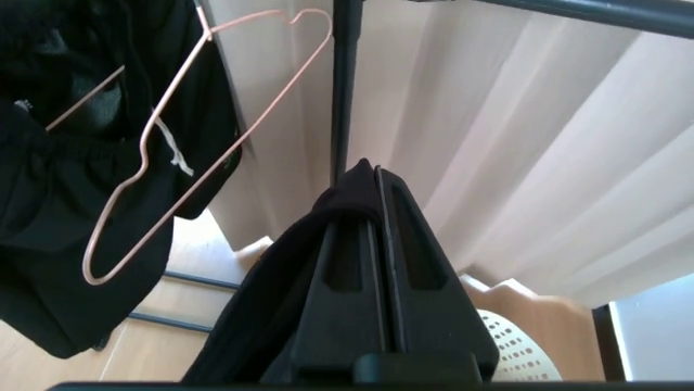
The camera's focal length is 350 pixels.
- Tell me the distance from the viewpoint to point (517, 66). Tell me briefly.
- About 54.1 centimetres.
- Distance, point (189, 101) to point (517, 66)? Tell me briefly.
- 54.2 centimetres
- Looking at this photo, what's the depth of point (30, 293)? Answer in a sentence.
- Point (30, 293) sits about 46.2 centimetres away.
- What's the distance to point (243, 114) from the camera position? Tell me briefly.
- 70.5 centimetres or so.
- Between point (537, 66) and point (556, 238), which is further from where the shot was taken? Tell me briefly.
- Probably point (556, 238).
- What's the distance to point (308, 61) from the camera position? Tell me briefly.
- 55.7 centimetres, roughly.
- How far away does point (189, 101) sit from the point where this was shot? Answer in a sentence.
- I'd estimate 59.9 centimetres.
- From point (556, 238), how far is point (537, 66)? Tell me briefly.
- Roughly 69.8 centimetres.
